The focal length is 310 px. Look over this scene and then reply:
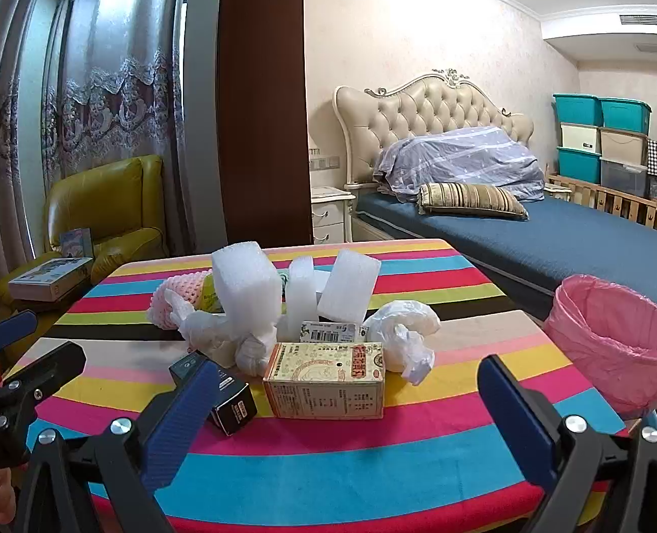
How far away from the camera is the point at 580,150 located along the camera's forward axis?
2.34 m

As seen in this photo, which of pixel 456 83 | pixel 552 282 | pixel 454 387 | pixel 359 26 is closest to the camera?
pixel 454 387

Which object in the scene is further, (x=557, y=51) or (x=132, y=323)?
(x=557, y=51)

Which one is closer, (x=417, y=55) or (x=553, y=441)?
(x=553, y=441)

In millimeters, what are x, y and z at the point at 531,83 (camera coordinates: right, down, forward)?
(2141, -2007, 2398)

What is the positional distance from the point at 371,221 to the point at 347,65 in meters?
1.18

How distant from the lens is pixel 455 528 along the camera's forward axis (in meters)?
0.15

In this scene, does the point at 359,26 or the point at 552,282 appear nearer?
the point at 552,282

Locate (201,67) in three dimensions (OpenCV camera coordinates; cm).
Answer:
(-69.6, -106.3, 132.2)

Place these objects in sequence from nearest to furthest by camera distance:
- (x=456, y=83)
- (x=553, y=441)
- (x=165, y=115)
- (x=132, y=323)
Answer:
(x=553, y=441) < (x=132, y=323) < (x=165, y=115) < (x=456, y=83)

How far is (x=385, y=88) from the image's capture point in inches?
80.51

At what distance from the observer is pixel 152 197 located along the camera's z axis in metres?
1.51

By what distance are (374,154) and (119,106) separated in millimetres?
1777

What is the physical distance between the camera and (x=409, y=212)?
1.57m

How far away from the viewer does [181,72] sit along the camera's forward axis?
55.27 inches

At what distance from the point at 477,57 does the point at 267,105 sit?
8.227 ft

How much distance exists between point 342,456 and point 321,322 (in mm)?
168

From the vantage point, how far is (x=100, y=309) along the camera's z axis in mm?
466

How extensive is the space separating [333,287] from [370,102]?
2010 millimetres

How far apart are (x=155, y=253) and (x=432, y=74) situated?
90.27 inches

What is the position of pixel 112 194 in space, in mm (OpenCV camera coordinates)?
(-1171, -392, 1364)

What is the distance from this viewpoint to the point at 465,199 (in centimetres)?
138.4

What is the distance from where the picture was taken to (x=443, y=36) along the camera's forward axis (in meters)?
2.02
